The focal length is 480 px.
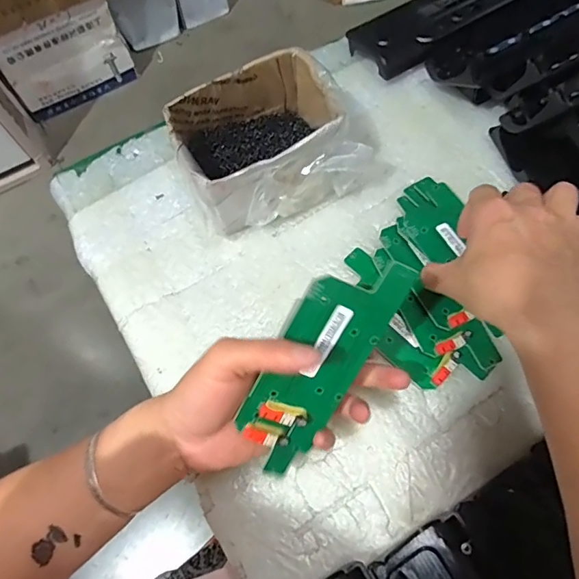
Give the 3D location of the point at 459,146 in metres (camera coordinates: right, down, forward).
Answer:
(0.152, -0.128, 0.425)

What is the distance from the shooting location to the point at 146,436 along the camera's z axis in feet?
0.924

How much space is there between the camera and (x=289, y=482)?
0.333 metres

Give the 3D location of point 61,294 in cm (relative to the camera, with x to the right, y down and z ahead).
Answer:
(-61.1, 1.4, 127.3)

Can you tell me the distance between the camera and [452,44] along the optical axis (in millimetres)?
444

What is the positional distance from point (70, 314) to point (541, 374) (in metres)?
1.260

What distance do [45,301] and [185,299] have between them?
1.048m

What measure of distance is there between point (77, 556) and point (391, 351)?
0.250 meters

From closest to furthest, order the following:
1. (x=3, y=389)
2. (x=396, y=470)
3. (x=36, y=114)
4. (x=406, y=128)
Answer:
(x=396, y=470) < (x=406, y=128) < (x=3, y=389) < (x=36, y=114)

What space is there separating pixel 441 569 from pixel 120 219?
14.20 inches

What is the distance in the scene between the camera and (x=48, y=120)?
58.60 inches

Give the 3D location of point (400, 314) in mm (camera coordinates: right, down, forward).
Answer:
(86, 19, 366)

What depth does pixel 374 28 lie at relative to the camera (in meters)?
0.454

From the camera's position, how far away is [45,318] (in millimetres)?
1263

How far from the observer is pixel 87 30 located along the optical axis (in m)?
1.326

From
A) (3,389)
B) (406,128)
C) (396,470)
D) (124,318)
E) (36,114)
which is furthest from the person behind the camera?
(36,114)

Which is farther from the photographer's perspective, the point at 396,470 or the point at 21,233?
the point at 21,233

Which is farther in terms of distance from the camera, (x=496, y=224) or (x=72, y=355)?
(x=72, y=355)

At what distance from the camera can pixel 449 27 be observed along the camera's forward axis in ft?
1.470

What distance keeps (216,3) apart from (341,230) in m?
1.498

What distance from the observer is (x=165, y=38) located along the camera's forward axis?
5.166 feet

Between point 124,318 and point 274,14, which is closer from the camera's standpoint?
point 124,318

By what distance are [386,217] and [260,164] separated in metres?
0.126
